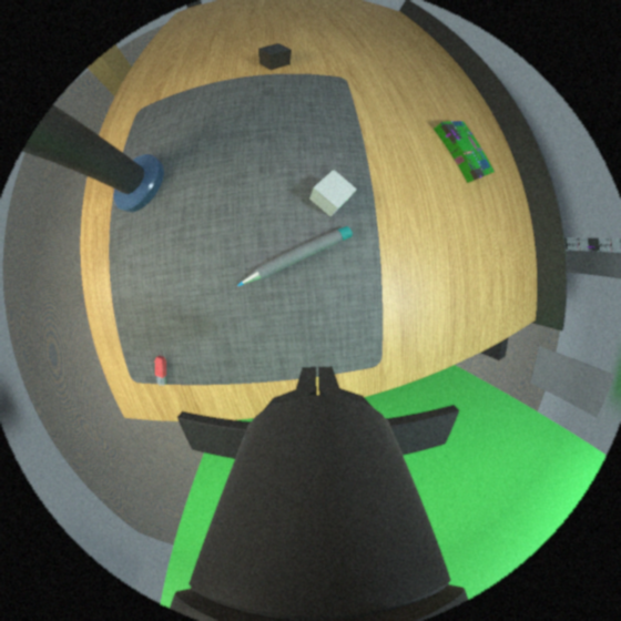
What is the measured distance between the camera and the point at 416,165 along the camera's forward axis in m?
0.236

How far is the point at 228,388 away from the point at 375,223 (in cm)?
29.6

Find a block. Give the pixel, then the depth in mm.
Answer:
(332, 192), 196 mm

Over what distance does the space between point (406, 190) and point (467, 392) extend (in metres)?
0.739

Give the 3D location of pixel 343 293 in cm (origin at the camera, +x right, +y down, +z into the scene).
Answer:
(4.0, -2.1, 25.1)

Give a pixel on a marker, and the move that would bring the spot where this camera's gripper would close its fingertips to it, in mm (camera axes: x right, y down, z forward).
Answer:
(298, 254), offset (-17, -107, 102)

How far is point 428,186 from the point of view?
24.4 centimetres

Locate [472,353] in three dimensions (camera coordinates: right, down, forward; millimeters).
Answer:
(316, 83, 305)

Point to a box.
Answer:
(464,150)

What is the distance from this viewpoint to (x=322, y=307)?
25.0 cm

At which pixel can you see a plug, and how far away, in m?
(161,369), 0.222 m

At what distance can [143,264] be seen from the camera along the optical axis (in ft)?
0.686

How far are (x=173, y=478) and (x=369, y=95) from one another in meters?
2.409

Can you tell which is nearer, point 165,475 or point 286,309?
point 286,309

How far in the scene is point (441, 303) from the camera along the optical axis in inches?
10.84

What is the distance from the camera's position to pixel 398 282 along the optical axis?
0.852 ft

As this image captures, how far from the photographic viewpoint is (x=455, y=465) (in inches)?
12.45

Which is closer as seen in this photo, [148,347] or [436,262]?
[148,347]

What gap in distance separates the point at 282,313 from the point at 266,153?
0.213m

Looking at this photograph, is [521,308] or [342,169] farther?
[521,308]

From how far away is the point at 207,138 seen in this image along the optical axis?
0.191 meters
